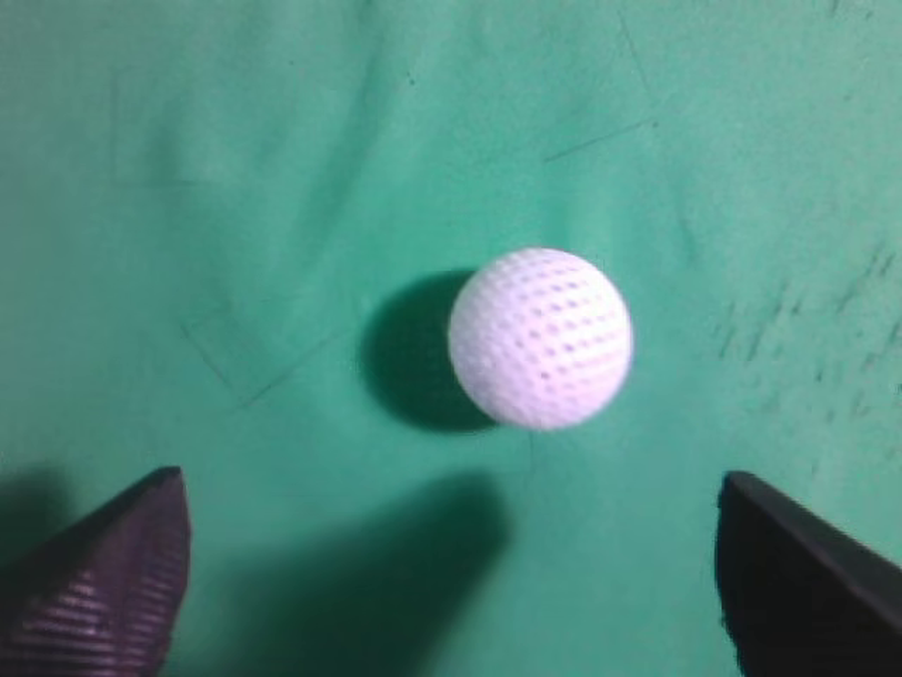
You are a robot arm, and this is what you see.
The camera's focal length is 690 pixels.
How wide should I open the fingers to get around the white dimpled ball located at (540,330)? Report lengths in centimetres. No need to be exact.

4 centimetres

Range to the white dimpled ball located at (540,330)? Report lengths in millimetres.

134 millimetres

